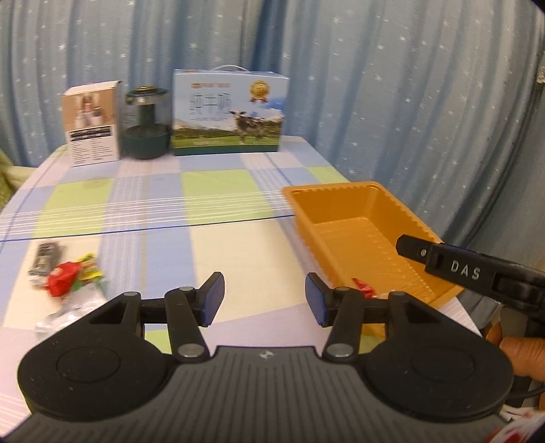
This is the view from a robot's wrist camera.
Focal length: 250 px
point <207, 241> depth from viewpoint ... 37.8 cm.
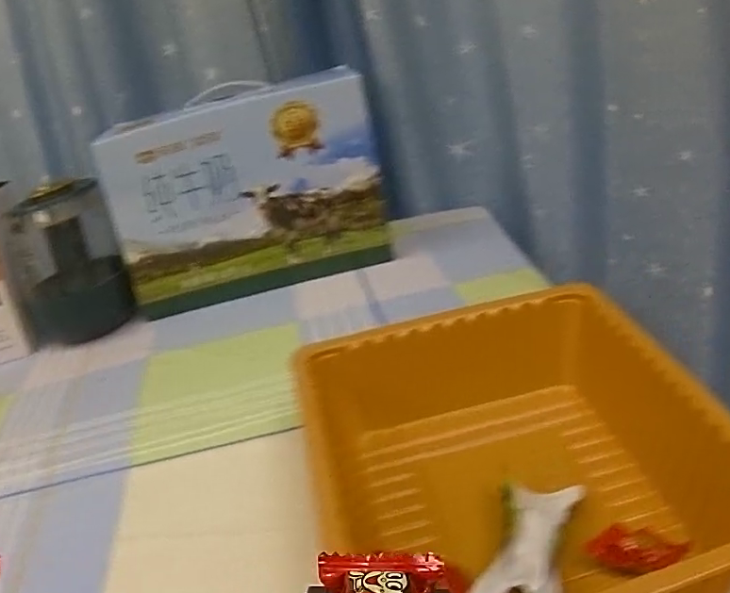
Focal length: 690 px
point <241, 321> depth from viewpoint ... 69.9 cm.
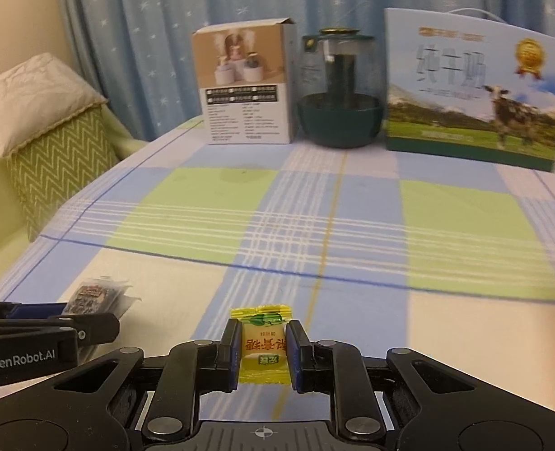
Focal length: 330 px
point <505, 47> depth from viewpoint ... 32.6 cm.
